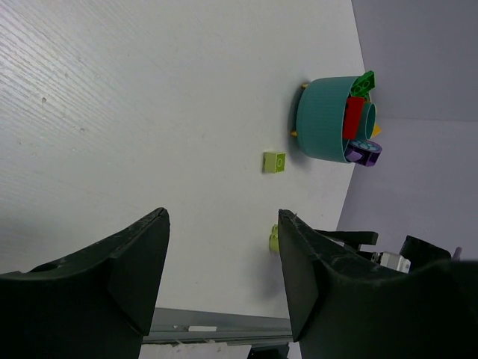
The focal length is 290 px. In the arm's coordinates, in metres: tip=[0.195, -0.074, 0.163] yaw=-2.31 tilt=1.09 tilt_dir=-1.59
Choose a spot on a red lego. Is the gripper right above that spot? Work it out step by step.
Red lego: pixel (354, 106)
Where the gripper would land: (72, 175)
Gap right in the picture ≈ 0.374 m
Gap up in the picture ≈ 0.053 m
Picture right, in the arm's axes = (cos(yaw), sin(yaw)) = (cos(-2.31), sin(-2.31)) = (-0.674, -0.739)
Picture up, in the arm's axes = (-sin(yaw), cos(yaw)) = (0.739, -0.674)
Move = gap right × picture right + gap up × picture up = 0.374 × (-0.674, -0.739) + 0.053 × (0.739, -0.674) = (-0.213, -0.312) m
Goal = tip + move = (0.195, -0.074) + (-0.213, -0.312) = (-0.018, -0.386) m
Distance to move = √((-0.213)² + (-0.312)²) = 0.378 m
Lined up (within 0.02 m)? 0.378 ≥ 0.02, so no
